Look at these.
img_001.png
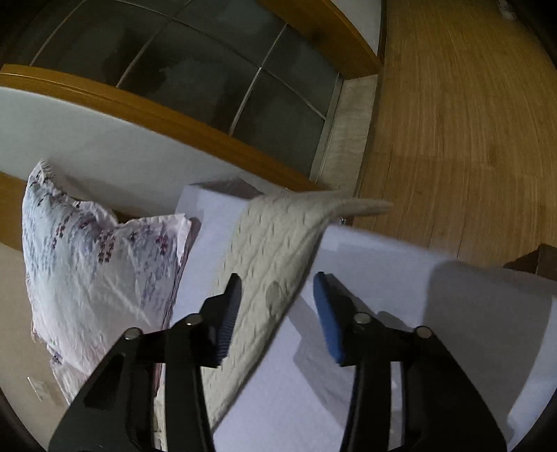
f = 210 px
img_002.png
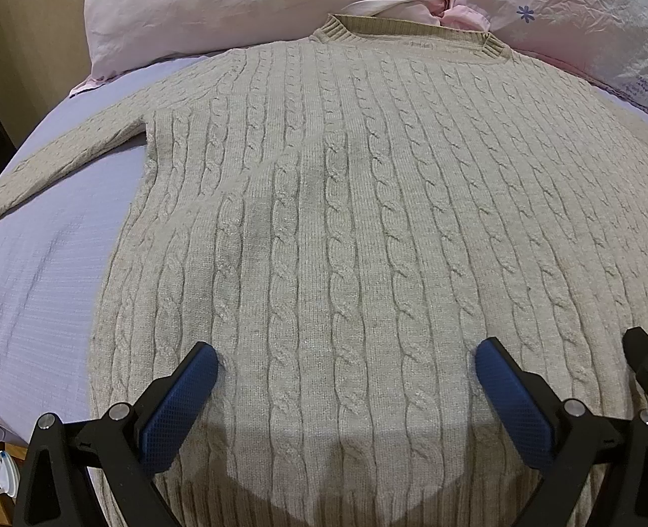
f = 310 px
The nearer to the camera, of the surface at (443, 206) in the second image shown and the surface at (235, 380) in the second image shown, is the surface at (235, 380) in the second image shown.
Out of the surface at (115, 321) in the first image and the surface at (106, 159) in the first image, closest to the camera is the surface at (115, 321) in the first image.
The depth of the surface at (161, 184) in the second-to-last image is 17 inches.
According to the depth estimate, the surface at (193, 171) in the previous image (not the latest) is 17 inches from the camera.
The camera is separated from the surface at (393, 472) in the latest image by 3 inches.
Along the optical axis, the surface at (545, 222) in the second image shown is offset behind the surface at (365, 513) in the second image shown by 2 inches.
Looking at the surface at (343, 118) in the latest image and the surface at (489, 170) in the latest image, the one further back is the surface at (343, 118) in the latest image.
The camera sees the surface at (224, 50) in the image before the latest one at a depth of 23 inches.
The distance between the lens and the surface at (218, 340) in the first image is 3 inches.
